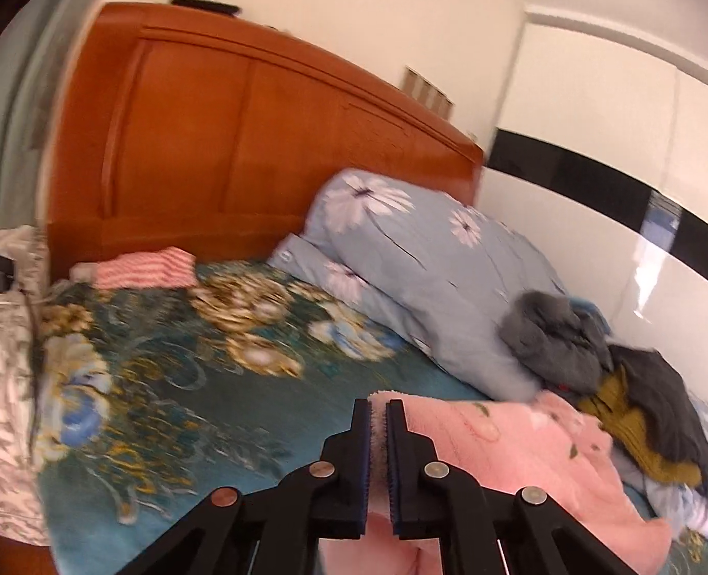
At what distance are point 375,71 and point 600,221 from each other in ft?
4.463

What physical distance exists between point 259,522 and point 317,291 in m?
0.655

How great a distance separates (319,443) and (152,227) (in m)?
0.564

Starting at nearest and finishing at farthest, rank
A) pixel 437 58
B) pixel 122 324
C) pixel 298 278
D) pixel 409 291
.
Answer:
pixel 122 324, pixel 409 291, pixel 298 278, pixel 437 58

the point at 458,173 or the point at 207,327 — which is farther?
the point at 458,173

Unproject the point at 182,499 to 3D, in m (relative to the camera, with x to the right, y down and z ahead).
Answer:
(-0.160, 0.184, 0.205)

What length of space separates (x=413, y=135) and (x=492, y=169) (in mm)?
939

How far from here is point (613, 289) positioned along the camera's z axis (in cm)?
127.5

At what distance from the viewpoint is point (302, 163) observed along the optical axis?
77.6 cm

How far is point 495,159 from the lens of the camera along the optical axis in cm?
170.6

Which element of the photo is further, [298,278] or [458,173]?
[458,173]

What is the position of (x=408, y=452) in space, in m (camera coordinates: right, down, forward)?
(0.016, 0.048, 0.083)

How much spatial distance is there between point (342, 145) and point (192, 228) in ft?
1.526

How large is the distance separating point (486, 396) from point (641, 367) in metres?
0.356

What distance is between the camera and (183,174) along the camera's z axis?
57.5cm

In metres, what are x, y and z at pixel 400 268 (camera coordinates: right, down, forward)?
(0.093, -0.039, 0.635)

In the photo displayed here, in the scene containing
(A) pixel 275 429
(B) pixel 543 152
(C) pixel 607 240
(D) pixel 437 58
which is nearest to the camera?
(A) pixel 275 429

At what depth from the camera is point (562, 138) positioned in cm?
139.1

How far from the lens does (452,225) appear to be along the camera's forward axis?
0.870m

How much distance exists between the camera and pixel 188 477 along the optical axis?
0.230m

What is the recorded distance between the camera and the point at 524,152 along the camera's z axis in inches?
61.79

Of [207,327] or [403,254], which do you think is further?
[403,254]

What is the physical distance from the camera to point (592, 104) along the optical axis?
1212 mm
